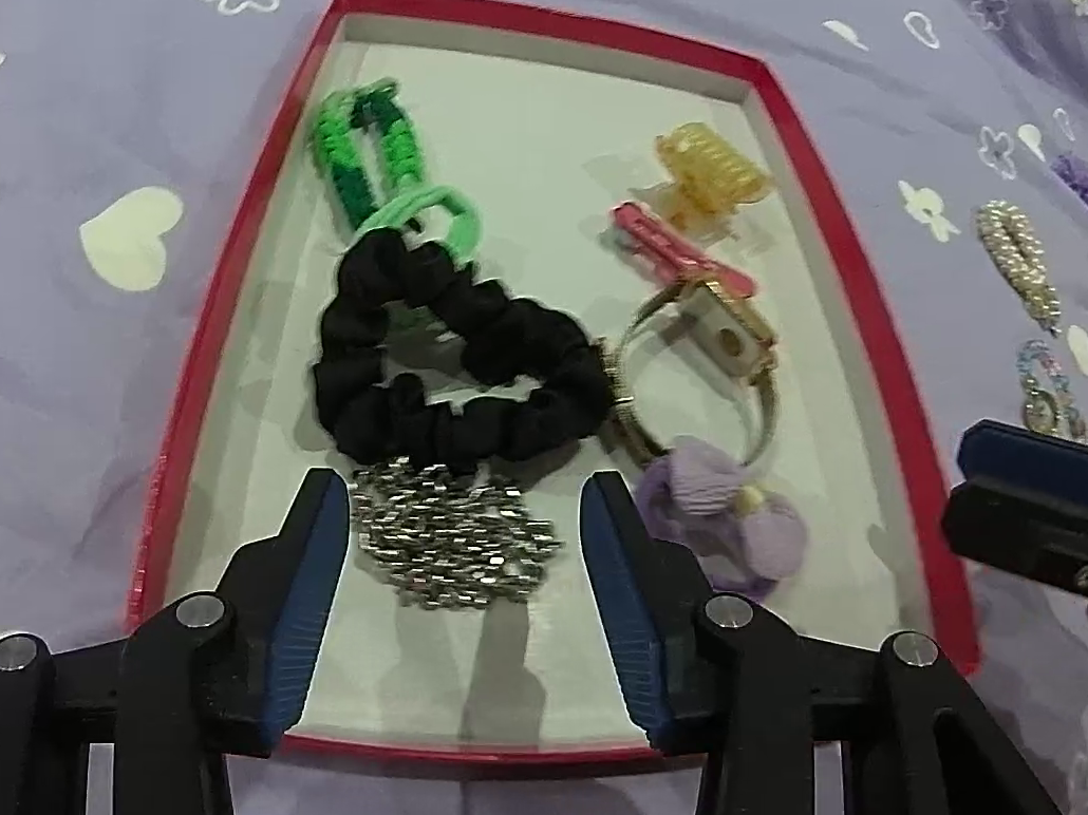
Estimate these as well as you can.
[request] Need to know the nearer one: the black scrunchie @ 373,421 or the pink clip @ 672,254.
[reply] black scrunchie
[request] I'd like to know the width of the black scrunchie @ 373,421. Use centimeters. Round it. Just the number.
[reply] 5
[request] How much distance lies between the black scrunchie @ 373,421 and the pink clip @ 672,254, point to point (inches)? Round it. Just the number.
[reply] 5
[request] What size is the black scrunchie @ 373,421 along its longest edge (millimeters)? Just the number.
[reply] 79
